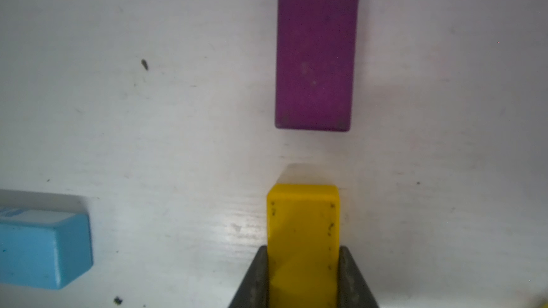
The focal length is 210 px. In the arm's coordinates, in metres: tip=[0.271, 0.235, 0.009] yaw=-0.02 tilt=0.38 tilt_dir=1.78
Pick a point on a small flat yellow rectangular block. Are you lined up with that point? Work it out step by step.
Small flat yellow rectangular block: pixel (303, 218)
Going straight down, the gripper lands at: (302, 257)
Error right in the image ≈ 0.002 m
Error up in the image ≈ 0.023 m
Image right, in the arm's axes = (cos(yaw), sin(yaw)) = (cos(-0.02), sin(-0.02)) = (1.000, -0.020)
Image up, in the arm's axes = (-sin(yaw), cos(yaw)) = (0.020, 1.000)
Move = error right × image right + error up × image up = 0.002 × (1.000, -0.020) + 0.023 × (0.020, 1.000) = (0.002, 0.023) m
Goal = tip + move = (0.271, 0.235) + (0.002, 0.023) = (0.273, 0.258) m
Distance to move = √(0.002² + 0.023²) = 0.023 m
Lined up (within 0.02 m)? 0.023 ≥ 0.02, so no
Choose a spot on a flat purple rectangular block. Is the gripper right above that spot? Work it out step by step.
Flat purple rectangular block: pixel (314, 41)
Going straight down, the gripper lands at: (302, 257)
Error right in the image ≈ 0.005 m
Error up in the image ≈ 0.084 m
Image right, in the arm's axes = (cos(yaw), sin(yaw)) = (cos(-0.02), sin(-0.02)) = (1.000, -0.020)
Image up, in the arm's axes = (-sin(yaw), cos(yaw)) = (0.020, 1.000)
Move = error right × image right + error up × image up = 0.005 × (1.000, -0.020) + 0.084 × (0.020, 1.000) = (0.007, 0.084) m
Goal = tip + move = (0.271, 0.235) + (0.007, 0.084) = (0.278, 0.319) m
Distance to move = √(0.007² + 0.084²) = 0.084 m
Lined up (within 0.02 m)? 0.084 ≥ 0.02, so no
